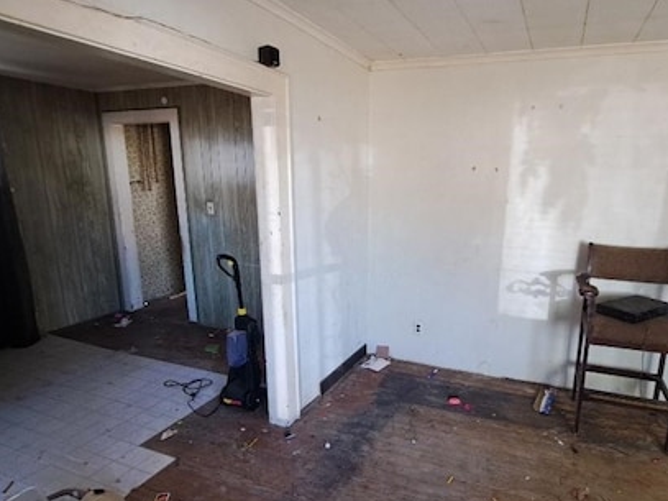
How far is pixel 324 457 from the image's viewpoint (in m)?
2.28

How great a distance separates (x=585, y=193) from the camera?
258cm

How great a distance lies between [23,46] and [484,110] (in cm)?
308

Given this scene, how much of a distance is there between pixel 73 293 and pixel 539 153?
4.52 m

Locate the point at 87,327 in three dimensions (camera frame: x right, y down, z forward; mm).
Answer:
(-2371, 799, 4660)

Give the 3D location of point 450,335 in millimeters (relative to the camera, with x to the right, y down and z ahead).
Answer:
(929, 671, 3170)

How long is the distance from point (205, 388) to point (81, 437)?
2.50 ft

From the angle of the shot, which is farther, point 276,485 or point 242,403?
point 242,403

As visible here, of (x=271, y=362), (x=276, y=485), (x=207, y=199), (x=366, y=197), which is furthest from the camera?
(x=207, y=199)

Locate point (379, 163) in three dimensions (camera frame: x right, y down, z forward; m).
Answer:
(0.38, -0.65, 3.28)

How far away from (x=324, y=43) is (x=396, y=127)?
786mm

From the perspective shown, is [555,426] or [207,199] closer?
[555,426]

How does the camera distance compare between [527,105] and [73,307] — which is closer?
[527,105]

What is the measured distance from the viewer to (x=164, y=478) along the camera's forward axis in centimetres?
223

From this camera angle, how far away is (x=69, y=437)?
2665 mm

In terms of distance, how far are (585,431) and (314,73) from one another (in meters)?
2.69

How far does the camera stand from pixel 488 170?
9.45ft

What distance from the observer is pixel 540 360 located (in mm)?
2844

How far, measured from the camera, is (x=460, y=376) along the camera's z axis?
3.09 metres

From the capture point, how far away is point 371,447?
2.34 meters

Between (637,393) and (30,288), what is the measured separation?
502 cm

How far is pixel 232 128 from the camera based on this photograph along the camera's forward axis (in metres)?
4.00

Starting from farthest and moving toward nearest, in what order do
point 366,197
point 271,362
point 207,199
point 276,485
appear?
point 207,199 → point 366,197 → point 271,362 → point 276,485
